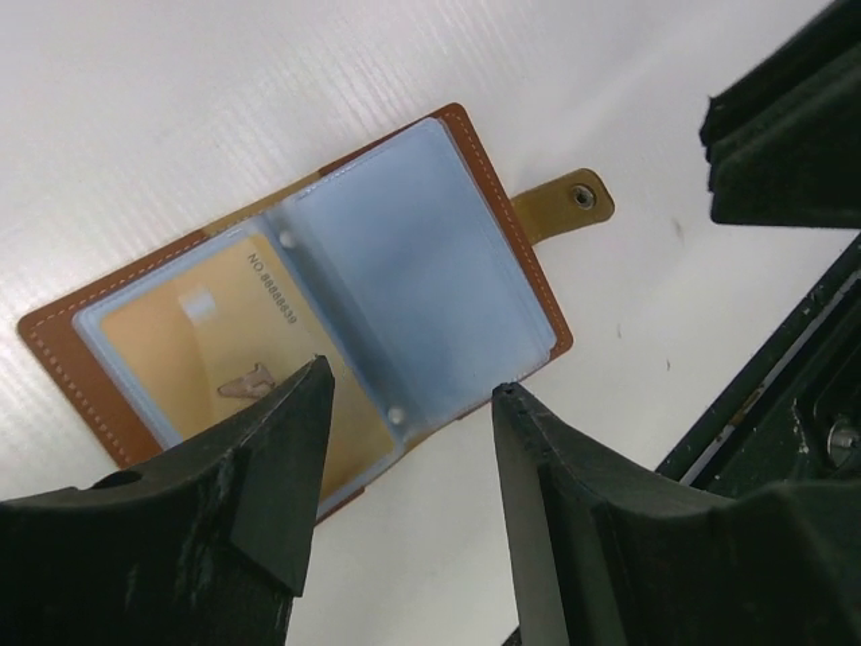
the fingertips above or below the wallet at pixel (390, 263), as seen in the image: below
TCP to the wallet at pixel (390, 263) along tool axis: 55 millimeters
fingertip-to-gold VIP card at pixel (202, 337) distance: 68 millimeters
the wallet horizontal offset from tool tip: 9 millimeters left
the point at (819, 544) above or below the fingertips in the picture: below
